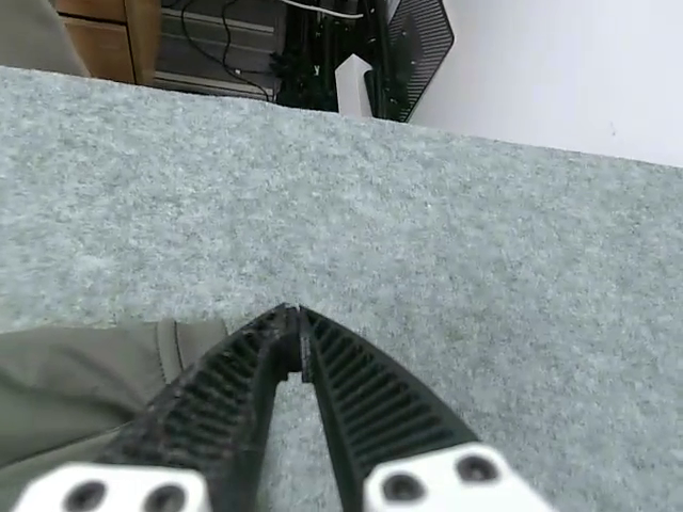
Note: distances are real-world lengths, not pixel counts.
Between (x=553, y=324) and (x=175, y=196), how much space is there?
20.1 centimetres

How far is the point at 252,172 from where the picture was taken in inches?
9.95

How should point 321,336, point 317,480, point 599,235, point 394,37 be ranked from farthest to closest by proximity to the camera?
point 394,37
point 599,235
point 317,480
point 321,336

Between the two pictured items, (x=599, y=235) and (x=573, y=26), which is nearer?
(x=599, y=235)

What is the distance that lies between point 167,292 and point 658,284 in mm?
265

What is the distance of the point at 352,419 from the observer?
0.094 metres

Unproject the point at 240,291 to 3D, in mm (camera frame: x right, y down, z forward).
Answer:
(-44, 19, 224)

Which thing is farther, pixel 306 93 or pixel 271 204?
pixel 306 93

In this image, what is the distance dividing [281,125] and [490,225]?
0.129 meters

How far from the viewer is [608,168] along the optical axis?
0.314 meters

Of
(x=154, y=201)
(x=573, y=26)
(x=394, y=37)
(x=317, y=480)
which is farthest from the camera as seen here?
(x=394, y=37)

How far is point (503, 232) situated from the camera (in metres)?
0.269

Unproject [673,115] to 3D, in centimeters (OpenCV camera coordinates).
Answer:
(30.2, -12.0, 43.3)

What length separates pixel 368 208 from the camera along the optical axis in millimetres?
257

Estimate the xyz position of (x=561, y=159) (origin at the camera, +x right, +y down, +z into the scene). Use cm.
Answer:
(14.3, -5.7, 30.8)

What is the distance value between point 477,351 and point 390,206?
87 mm

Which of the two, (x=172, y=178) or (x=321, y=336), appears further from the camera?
(x=172, y=178)

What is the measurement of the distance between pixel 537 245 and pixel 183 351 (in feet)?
0.635

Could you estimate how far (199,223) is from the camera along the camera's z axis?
235 millimetres

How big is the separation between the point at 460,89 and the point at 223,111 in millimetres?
610

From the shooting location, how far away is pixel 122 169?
240mm

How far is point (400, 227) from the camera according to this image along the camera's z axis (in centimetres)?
25.6

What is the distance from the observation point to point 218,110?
0.266 metres
